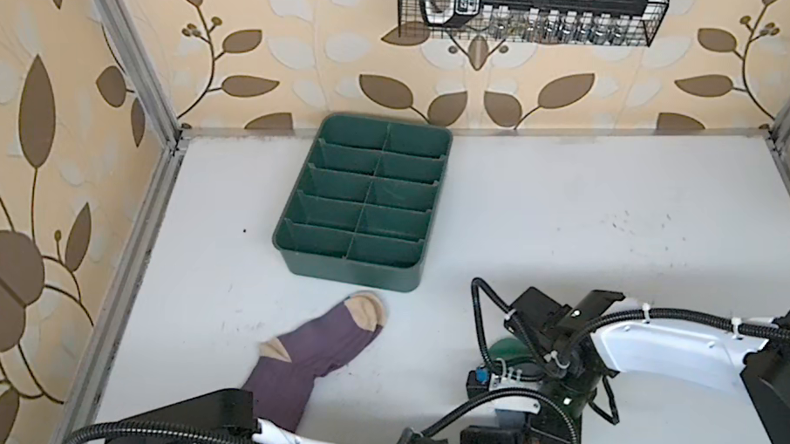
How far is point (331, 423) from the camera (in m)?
0.889
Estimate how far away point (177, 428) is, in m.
0.464
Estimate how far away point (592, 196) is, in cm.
114.6
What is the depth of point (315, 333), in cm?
95.6
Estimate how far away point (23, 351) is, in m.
0.845
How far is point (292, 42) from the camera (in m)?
1.109
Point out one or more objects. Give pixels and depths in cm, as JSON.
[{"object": "green divided plastic tray", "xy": [362, 203], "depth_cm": 103.8}, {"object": "black socket set holder", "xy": [547, 0], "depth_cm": 84.7}]
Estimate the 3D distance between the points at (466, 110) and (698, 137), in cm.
45.0
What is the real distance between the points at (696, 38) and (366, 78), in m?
0.581
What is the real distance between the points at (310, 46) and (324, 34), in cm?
4.0
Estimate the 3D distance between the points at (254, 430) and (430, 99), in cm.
82.9
